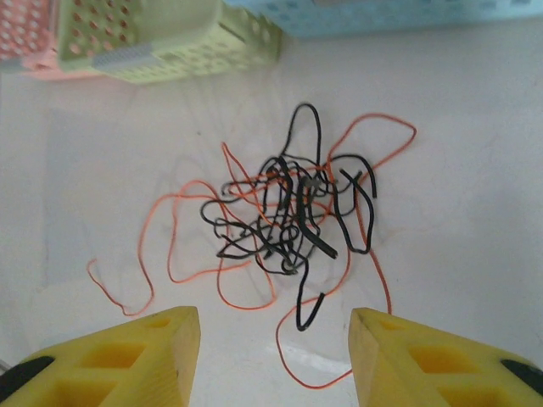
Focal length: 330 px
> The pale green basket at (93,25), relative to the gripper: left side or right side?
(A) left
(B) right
(A)
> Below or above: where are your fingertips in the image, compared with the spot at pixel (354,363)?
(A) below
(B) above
(B)
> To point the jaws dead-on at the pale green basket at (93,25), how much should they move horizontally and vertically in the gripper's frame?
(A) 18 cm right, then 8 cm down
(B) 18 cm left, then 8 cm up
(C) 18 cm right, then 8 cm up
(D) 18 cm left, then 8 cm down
(B)
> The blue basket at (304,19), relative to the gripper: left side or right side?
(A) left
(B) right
(B)
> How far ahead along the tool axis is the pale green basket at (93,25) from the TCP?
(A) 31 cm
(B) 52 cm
(A)
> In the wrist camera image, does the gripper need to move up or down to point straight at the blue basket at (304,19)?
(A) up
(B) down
(A)
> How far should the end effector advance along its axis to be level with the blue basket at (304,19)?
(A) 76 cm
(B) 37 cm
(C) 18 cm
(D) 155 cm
(C)
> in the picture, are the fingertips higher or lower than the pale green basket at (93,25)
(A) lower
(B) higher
(A)
